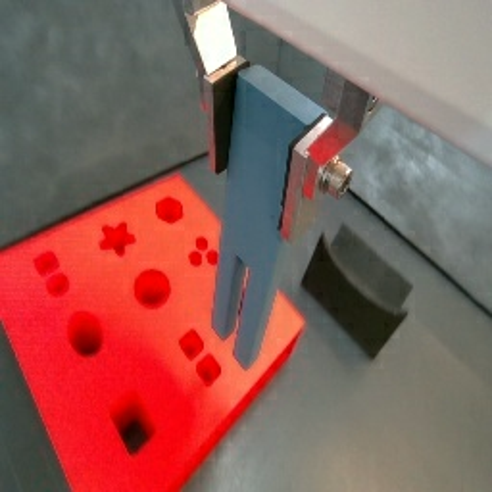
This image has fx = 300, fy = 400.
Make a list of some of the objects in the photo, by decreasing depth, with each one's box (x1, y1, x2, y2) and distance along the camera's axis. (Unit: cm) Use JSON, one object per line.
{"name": "black curved block", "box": [302, 225, 411, 357], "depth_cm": 36.0}
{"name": "red board with holes", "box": [0, 175, 304, 492], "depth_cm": 28.1}

